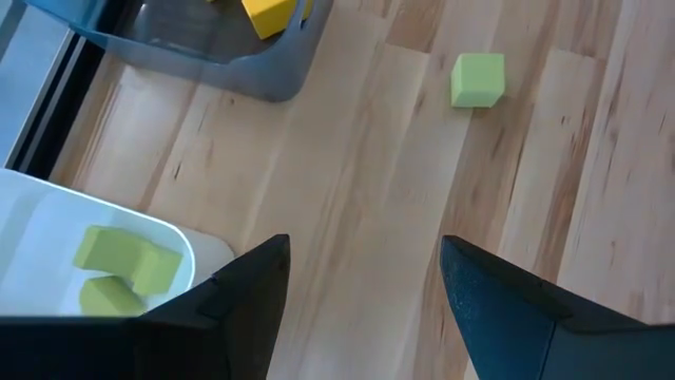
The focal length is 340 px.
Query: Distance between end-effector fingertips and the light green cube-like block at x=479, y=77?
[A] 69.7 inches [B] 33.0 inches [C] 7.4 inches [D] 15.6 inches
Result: C
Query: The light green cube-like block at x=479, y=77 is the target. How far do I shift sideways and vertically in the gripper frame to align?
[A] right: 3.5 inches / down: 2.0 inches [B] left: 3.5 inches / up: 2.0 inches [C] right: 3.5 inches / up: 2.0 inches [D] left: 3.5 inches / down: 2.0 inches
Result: C
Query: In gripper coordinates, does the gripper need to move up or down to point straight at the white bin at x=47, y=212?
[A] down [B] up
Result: A
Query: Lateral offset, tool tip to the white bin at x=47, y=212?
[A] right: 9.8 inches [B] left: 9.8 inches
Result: B
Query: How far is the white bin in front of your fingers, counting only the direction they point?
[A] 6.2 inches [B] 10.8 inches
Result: A
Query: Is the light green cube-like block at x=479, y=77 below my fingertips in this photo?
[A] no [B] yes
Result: A
